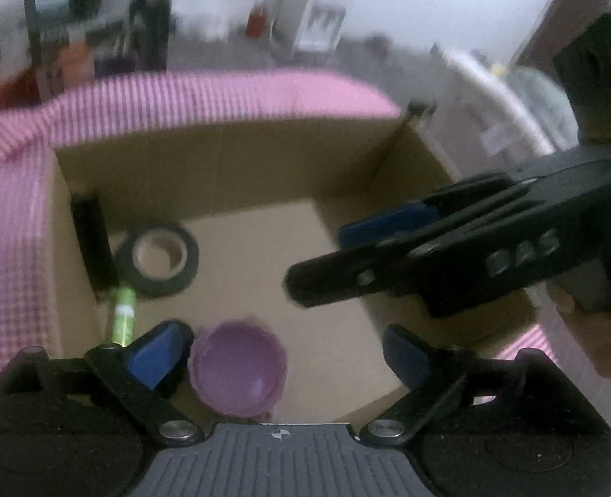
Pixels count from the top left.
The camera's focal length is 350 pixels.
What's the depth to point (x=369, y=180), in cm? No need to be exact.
37 centimetres
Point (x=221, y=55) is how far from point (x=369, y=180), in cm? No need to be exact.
124 centimetres
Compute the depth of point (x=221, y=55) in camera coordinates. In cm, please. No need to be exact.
128 centimetres
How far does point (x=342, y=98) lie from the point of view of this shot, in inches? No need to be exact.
19 inches
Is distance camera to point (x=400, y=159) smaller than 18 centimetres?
No
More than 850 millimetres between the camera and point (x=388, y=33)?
Yes
